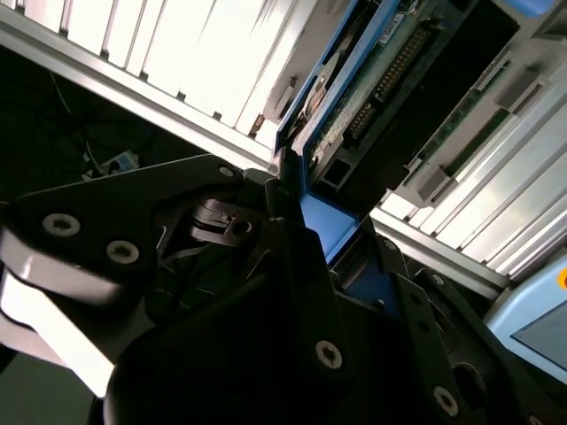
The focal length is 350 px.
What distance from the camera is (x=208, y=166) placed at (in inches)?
4.35

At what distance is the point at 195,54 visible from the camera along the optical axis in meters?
0.329

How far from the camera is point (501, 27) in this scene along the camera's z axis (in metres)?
0.100

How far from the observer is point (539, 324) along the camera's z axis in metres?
0.424

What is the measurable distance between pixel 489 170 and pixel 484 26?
31.2cm

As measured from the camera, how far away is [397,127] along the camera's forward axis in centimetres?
11.9

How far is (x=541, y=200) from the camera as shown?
0.381 meters

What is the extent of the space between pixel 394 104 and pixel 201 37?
0.264 meters

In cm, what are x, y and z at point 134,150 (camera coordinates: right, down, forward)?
(-54.0, -22.2, 127.3)

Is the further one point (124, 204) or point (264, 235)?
point (264, 235)

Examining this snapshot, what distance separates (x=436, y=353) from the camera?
81 mm

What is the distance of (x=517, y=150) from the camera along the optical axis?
355mm

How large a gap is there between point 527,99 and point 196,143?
0.315m

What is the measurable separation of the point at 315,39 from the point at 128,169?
116.2 centimetres

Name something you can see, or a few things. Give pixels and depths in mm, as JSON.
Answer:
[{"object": "disk", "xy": [372, 79], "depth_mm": 121}]

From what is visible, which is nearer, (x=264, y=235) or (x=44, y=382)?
(x=264, y=235)

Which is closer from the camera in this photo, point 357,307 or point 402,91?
point 357,307

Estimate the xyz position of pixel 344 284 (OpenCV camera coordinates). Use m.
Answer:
(0.022, 0.027, 0.126)
